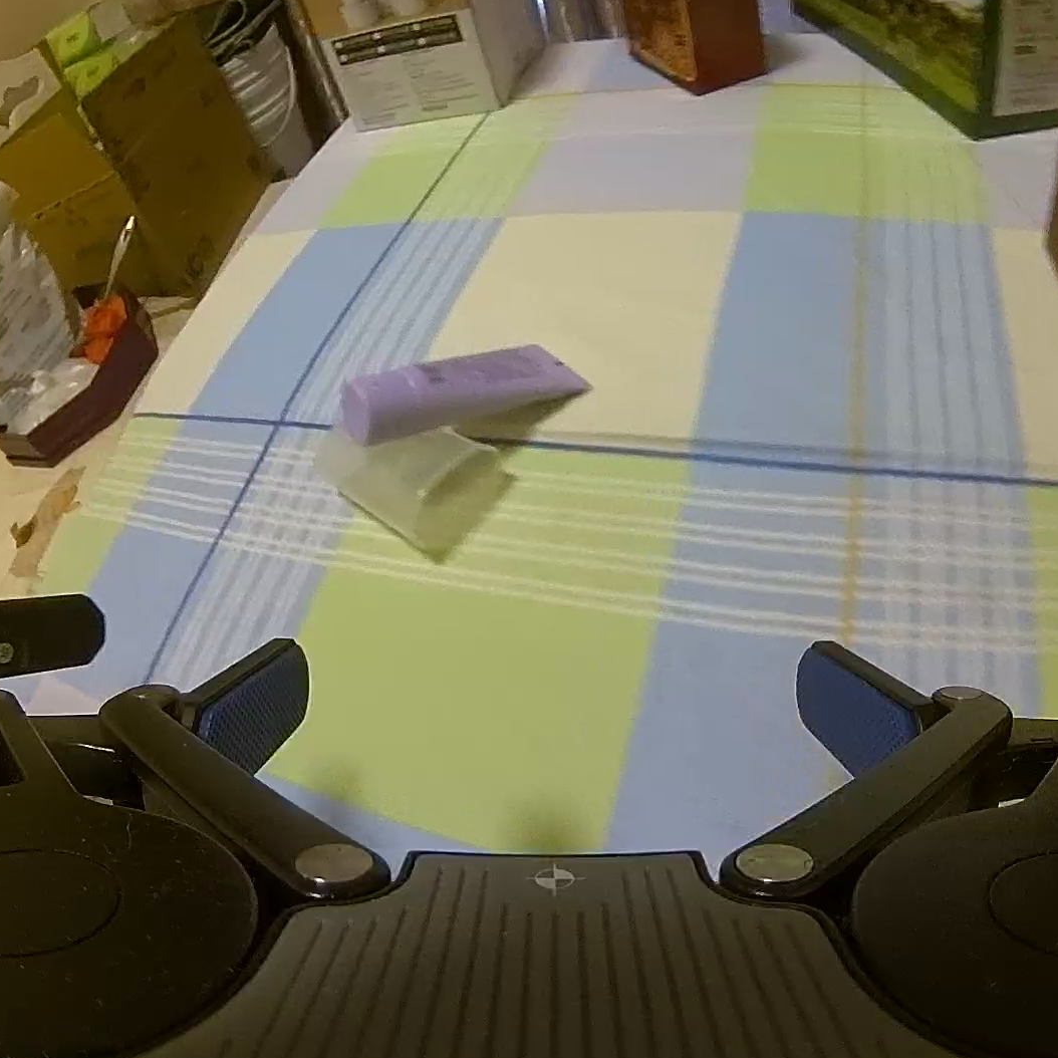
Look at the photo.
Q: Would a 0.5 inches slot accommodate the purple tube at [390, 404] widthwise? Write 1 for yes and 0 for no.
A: 0
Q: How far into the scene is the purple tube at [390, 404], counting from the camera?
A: It's about 11.3 inches away.
